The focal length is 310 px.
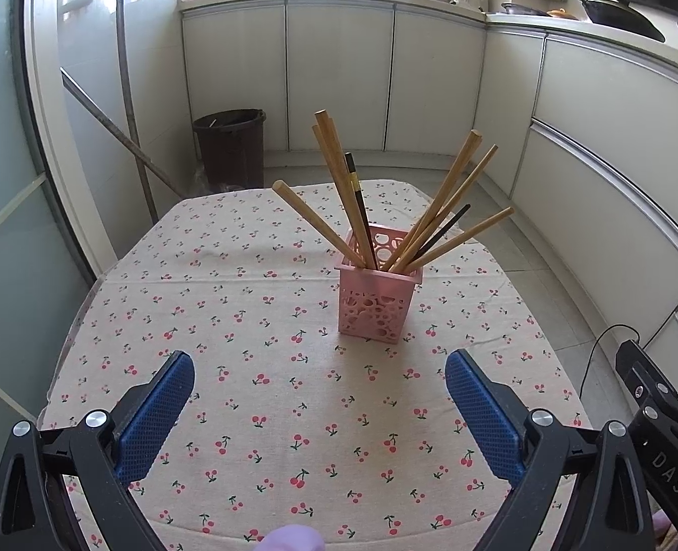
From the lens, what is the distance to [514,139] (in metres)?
0.91

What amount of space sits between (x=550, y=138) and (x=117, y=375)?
1144 millimetres

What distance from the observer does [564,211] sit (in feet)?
2.38

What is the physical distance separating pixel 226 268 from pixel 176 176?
75.4 cm

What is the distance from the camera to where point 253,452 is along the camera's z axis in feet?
0.76

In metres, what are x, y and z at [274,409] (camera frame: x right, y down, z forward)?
(-0.059, 0.126, 0.266)

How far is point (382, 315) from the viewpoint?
0.30 m

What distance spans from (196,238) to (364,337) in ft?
1.00

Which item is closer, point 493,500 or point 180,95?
point 493,500

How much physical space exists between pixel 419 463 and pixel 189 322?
11.44 inches

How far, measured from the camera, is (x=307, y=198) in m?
0.54

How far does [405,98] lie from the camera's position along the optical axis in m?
1.08

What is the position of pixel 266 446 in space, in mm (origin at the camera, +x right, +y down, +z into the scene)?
(-61, 151, 238)

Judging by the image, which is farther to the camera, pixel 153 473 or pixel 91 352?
pixel 91 352

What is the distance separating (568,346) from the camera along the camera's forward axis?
633 mm

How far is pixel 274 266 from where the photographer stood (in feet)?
1.35

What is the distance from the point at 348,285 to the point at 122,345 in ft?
0.90

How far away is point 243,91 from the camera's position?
39.23 inches

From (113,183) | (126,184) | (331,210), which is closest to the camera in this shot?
(331,210)

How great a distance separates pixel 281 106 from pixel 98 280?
966 millimetres

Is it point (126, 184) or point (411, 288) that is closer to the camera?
point (411, 288)

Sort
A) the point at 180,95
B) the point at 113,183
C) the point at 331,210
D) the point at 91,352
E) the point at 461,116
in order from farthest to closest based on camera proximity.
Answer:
the point at 461,116, the point at 180,95, the point at 113,183, the point at 331,210, the point at 91,352

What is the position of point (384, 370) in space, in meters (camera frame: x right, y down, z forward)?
(0.048, 0.097, 0.305)
